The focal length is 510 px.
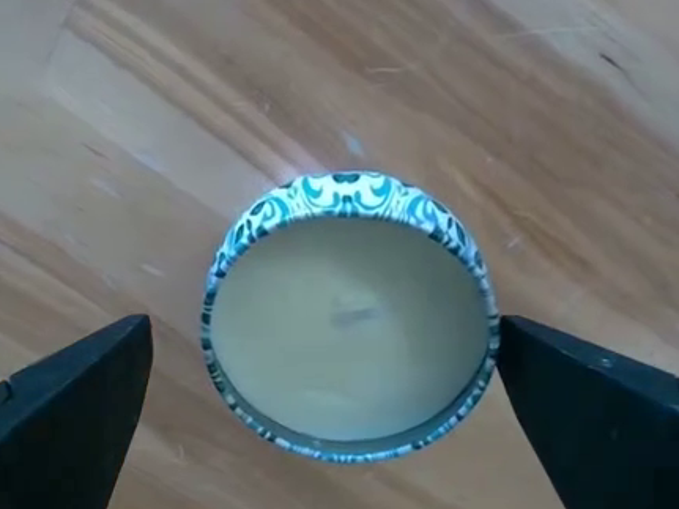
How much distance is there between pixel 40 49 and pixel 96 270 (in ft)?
0.19

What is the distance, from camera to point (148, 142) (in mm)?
123

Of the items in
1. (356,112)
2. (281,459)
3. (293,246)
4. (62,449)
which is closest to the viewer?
(62,449)

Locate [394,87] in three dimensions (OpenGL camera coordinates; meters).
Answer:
(0.012, 0.039, -0.119)

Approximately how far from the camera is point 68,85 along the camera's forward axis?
118 mm

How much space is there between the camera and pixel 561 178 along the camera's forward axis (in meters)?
0.13

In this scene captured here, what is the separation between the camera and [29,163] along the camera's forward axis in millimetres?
125

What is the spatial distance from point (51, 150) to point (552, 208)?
0.13 meters

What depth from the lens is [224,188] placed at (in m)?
0.13

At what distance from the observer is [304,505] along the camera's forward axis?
0.525ft

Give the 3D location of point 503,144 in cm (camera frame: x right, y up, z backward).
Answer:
(3.8, 2.6, -12.3)

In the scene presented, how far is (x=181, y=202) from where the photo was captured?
5.05 inches

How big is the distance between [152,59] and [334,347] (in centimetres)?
7.9

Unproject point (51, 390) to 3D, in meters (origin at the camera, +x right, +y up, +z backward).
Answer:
(-0.040, -0.019, -0.066)

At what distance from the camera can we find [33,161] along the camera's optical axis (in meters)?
0.12

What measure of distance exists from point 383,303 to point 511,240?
0.04 metres

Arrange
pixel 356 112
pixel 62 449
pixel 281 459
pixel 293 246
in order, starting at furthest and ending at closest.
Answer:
pixel 281 459, pixel 356 112, pixel 293 246, pixel 62 449

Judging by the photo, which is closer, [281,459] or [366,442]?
[366,442]

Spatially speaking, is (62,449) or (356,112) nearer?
(62,449)

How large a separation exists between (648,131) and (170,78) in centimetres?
11.1

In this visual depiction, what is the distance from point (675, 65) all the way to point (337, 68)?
0.241 ft

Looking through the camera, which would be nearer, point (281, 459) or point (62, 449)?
point (62, 449)

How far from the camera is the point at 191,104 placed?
0.394 ft
